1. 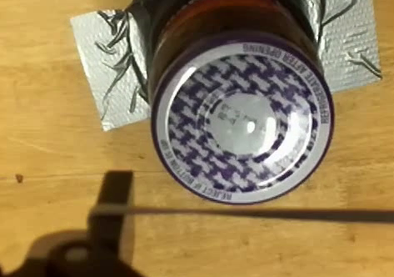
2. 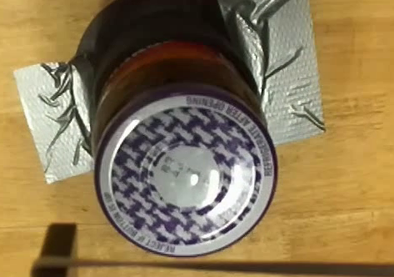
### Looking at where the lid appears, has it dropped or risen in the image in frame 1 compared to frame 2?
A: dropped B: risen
B

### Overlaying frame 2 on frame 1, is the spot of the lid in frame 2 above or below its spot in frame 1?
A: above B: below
B

